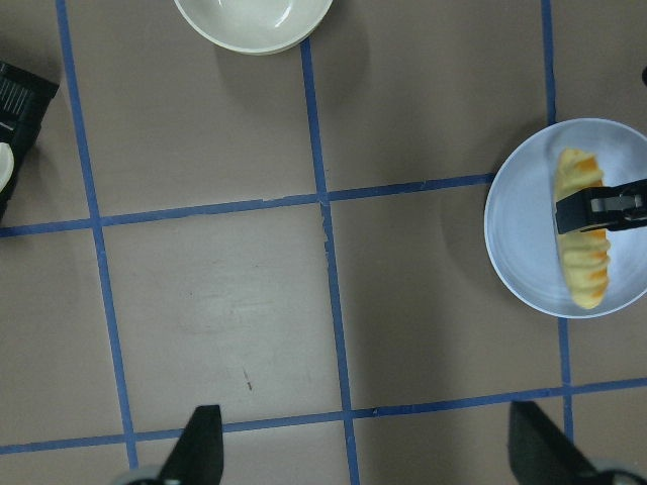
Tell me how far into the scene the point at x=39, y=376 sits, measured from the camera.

50.9 centimeters

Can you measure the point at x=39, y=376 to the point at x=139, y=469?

14.9 centimeters

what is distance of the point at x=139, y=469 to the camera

52.0 centimeters

